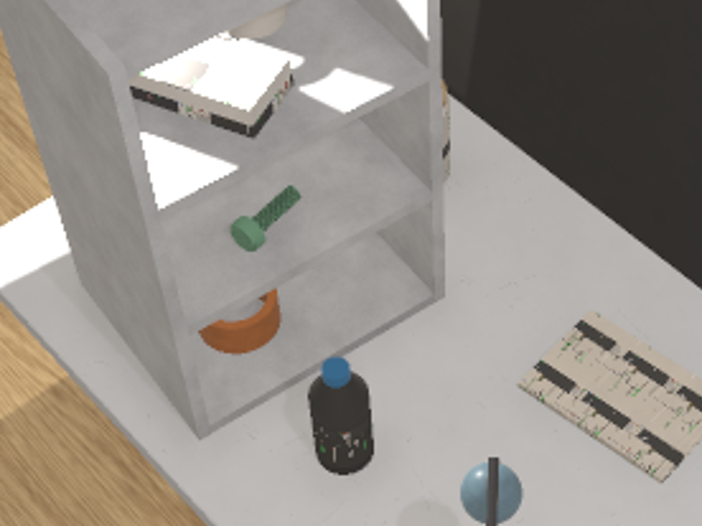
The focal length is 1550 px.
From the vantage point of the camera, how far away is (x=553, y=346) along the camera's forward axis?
70.46 inches

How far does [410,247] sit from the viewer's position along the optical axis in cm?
182.2

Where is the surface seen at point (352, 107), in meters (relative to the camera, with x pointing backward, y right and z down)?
(-1.521, 0.001, -0.152)

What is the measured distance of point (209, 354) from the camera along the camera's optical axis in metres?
1.793

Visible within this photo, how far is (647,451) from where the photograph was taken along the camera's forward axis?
1.681m

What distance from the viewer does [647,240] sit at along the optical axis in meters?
2.045

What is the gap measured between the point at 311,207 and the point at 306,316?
183 millimetres

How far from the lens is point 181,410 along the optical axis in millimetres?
1739

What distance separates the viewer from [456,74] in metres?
2.212

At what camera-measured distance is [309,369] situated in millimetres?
1775

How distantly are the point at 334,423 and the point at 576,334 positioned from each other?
337 millimetres

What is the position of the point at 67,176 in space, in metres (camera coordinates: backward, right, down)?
(-1.650, -0.298, -0.091)

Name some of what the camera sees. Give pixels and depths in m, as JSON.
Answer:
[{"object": "bolt", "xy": [263, 219], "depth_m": 1.643}]

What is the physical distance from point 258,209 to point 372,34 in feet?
0.776
